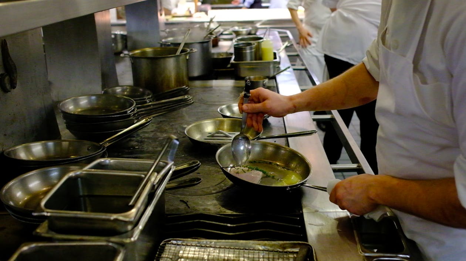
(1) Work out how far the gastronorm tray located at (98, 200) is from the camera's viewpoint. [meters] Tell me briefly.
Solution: Approximately 1.41 m.
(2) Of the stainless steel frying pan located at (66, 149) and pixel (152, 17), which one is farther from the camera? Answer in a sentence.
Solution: Pixel (152, 17) is deeper.
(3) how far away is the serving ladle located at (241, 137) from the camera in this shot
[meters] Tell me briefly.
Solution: About 1.82 m.
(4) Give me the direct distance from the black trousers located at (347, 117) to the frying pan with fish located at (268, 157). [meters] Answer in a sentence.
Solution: That's roughly 1.53 m.
